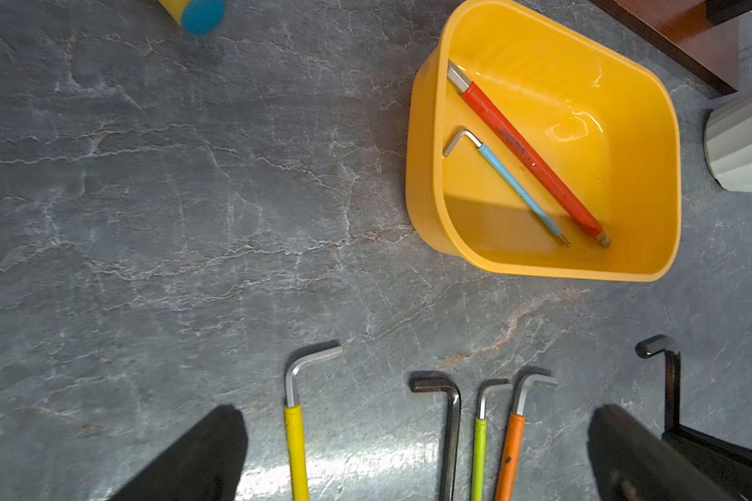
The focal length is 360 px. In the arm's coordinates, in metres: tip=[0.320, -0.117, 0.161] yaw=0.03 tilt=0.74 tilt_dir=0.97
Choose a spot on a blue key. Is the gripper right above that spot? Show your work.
Blue key: at (517, 186)
Spot straight below the gripper: (297, 331)
Gap right in the picture ≈ 0.172 m
Gap up in the picture ≈ 0.098 m
Picture right, in the arm's axes = (cos(yaw), sin(yaw)) = (cos(0.03), sin(0.03)) = (1.000, 0.030)
Picture up, in the arm's axes = (-sin(yaw), cos(yaw)) = (-0.030, 1.000)
Move = gap right × picture right + gap up × picture up = 0.172 × (1.000, 0.030) + 0.098 × (-0.030, 1.000) = (0.169, 0.103) m
Goal = tip + move = (0.320, -0.117) + (0.169, 0.103) = (0.489, -0.014) m
Distance to move = √(0.169² + 0.103²) = 0.198 m
Lined up (within 0.02 m)? 0.198 ≥ 0.02, so no
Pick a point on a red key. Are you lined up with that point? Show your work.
Red key: at (527, 151)
Spot straight below the gripper: (297, 331)
Gap right in the picture ≈ 0.177 m
Gap up in the picture ≈ 0.125 m
Picture right, in the arm's axes = (cos(yaw), sin(yaw)) = (cos(0.03), sin(0.03)) = (1.000, 0.030)
Picture up, in the arm's axes = (-sin(yaw), cos(yaw)) = (-0.030, 1.000)
Move = gap right × picture right + gap up × picture up = 0.177 × (1.000, 0.030) + 0.125 × (-0.030, 1.000) = (0.173, 0.130) m
Goal = tip + move = (0.320, -0.117) + (0.173, 0.130) = (0.493, 0.013) m
Distance to move = √(0.173² + 0.130²) = 0.216 m
Lined up (within 0.02 m)? 0.216 ≥ 0.02, so no
